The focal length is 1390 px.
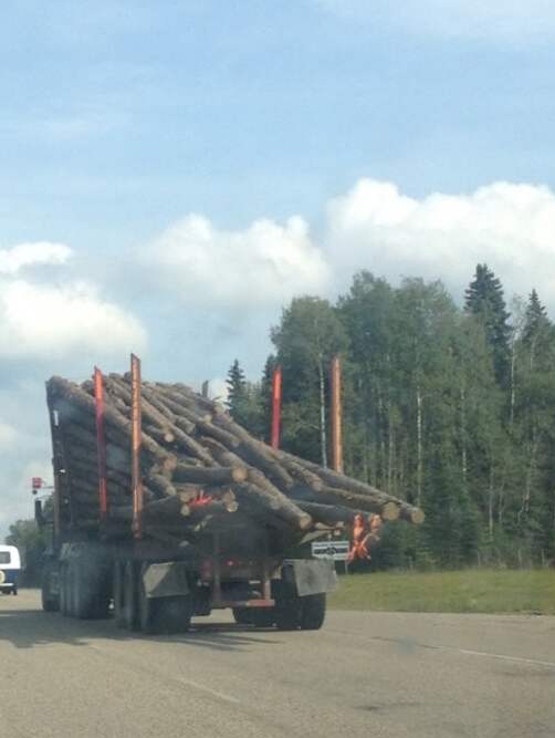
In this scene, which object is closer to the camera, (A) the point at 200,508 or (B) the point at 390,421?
(A) the point at 200,508

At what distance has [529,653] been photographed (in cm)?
1767

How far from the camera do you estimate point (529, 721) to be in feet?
37.1

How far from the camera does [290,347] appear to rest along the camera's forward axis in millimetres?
56350

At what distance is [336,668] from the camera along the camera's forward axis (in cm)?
1594

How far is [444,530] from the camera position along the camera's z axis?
2004 inches

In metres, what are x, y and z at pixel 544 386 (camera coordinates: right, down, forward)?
(11.79, 0.78, 61.55)

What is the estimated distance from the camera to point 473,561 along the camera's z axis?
48883 mm

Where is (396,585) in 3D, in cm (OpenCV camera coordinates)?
(330, 602, 3860)

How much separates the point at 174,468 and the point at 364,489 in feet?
9.55

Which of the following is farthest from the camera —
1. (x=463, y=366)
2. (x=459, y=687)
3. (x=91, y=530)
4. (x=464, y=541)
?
(x=463, y=366)

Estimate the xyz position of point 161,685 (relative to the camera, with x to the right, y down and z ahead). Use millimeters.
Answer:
(-1218, 3333, 14609)

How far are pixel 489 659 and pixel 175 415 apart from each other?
8407 millimetres

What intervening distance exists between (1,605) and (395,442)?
2278 cm

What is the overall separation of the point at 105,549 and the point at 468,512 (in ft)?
93.8

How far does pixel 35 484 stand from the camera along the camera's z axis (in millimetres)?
31473

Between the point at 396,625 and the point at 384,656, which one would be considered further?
the point at 396,625

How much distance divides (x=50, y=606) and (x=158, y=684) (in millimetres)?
18317

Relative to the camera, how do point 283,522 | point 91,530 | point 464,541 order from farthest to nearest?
1. point 464,541
2. point 91,530
3. point 283,522

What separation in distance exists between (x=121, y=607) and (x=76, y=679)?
330 inches

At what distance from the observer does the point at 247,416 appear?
29.2 m

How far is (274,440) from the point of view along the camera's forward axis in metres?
22.9

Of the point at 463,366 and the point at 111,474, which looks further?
the point at 463,366
